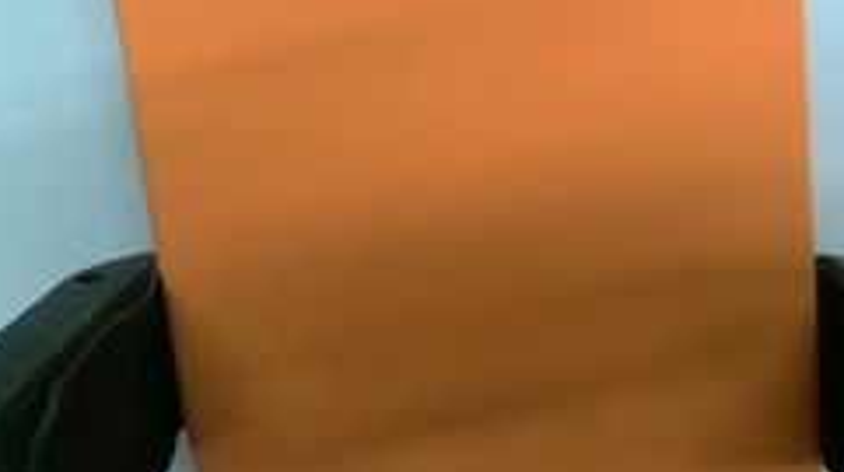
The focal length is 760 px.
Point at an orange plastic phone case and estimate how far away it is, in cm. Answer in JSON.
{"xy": [464, 68], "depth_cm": 7.7}
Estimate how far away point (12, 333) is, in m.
0.07
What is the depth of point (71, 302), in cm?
7.6
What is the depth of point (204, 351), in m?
0.08
